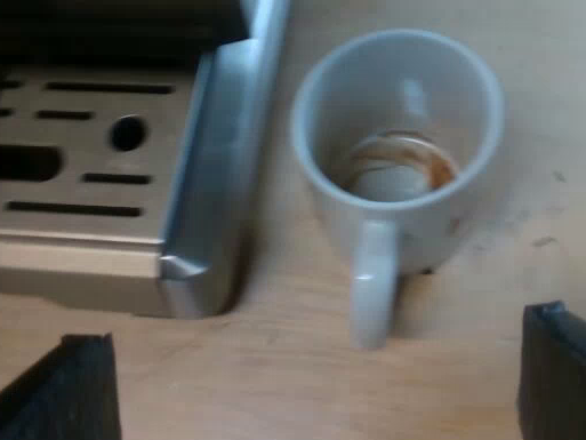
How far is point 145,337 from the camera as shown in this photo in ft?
1.191

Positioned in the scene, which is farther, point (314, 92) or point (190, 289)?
point (190, 289)

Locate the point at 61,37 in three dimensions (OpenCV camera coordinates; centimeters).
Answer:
(-12.2, -9.7, 37.2)

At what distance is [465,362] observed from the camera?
1.107ft

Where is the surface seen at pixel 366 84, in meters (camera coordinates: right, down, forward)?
(0.034, -0.064, 0.325)

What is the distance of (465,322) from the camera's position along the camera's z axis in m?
0.345

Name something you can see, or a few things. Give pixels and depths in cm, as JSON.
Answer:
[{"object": "steel drip tray", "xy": [65, 156], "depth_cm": 34.5}, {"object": "handle", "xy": [372, 281], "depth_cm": 27.3}, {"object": "wooden table", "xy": [570, 18], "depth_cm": 40.4}]

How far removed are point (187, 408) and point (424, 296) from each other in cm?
13.0

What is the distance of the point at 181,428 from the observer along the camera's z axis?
0.343 m

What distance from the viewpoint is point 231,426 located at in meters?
0.340

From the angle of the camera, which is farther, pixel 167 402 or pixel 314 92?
pixel 167 402

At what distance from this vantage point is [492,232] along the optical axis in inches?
14.21

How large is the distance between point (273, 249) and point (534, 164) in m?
0.147

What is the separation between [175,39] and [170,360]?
164 millimetres

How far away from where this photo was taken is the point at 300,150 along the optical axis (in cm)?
28.9

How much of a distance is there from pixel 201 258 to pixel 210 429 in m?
0.086

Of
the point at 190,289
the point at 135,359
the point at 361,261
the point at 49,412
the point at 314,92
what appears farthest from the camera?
the point at 135,359

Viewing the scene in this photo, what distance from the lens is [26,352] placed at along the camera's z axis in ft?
1.207
